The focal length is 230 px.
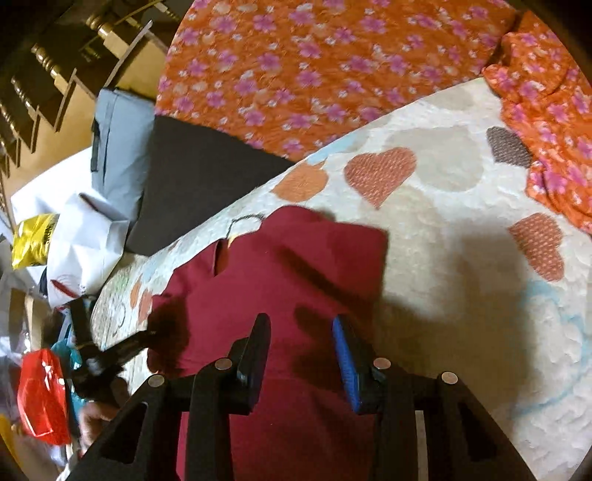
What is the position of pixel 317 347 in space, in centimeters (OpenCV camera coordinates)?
(1.5, 6.2, 15.8)

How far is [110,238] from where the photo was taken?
59.9 centimetres

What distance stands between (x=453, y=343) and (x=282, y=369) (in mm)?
124

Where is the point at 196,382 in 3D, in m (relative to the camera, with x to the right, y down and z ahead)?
(-0.036, 0.042, 0.067)

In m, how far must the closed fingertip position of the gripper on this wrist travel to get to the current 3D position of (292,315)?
0.048

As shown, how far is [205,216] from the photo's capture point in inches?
19.63

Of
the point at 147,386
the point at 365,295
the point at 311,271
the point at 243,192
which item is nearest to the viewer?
the point at 147,386

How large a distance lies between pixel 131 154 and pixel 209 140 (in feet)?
0.834

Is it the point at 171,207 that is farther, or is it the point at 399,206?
the point at 171,207

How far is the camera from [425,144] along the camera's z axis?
0.683 feet

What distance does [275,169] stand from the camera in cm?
40.4

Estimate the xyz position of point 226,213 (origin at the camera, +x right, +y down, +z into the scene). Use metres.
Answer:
(-0.135, -0.094, 0.413)

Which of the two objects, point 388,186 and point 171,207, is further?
point 171,207

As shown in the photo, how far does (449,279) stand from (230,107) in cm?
38.5

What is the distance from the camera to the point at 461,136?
18.2 centimetres

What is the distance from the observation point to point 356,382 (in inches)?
2.90

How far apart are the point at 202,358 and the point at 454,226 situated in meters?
0.282

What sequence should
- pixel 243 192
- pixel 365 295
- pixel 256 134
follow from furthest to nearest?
pixel 243 192 > pixel 256 134 > pixel 365 295

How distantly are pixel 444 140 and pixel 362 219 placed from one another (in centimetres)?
14.7

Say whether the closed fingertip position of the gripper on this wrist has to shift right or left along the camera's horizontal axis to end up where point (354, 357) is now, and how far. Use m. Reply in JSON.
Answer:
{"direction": "right", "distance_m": 0.022}

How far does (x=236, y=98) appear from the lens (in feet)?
0.943

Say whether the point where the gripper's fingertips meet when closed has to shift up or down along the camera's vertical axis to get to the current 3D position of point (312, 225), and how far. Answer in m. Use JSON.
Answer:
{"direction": "up", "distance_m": 0.072}

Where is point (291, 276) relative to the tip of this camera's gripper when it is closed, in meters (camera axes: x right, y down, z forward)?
(-0.006, -0.025, 0.065)

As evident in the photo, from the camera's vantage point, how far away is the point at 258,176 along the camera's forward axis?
1.364ft

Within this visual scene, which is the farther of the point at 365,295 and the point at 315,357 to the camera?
the point at 365,295

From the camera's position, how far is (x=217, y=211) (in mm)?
486

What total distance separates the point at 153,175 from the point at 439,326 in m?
0.574
